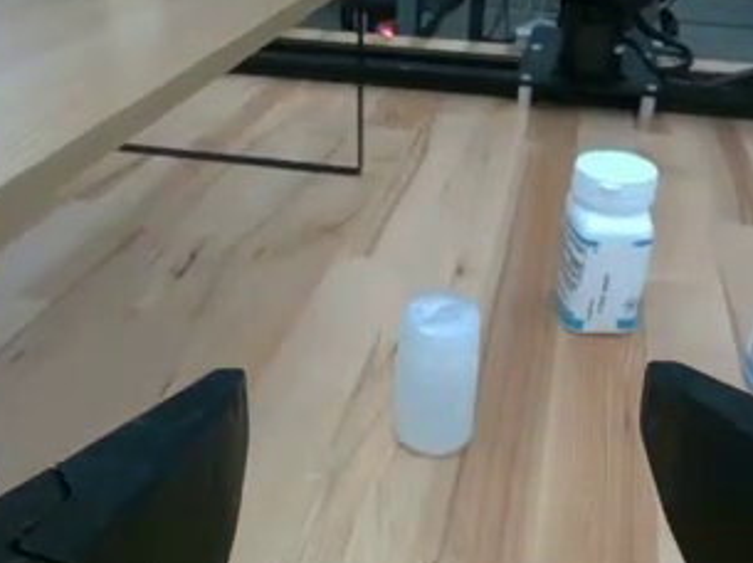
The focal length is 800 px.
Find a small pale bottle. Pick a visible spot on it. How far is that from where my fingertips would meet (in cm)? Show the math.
Where the fingertips would meet: at (442, 403), depth: about 11.0 cm
Small pale bottle: at (435, 376), depth: about 31.1 cm
Forward = object depth - fingertip depth = 31.1 - 11.0 = 20.1 cm
Right of the fingertips: about 1.6 cm
Down from the fingertips: about 2.5 cm
Straight-line distance = sqrt(forward^2 + right^2 + down^2) = sqrt(20.1^2 + 1.6^2 + 2.5^2) = 20.3 cm
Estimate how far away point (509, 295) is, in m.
0.444
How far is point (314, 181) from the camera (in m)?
0.575
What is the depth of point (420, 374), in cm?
31.2
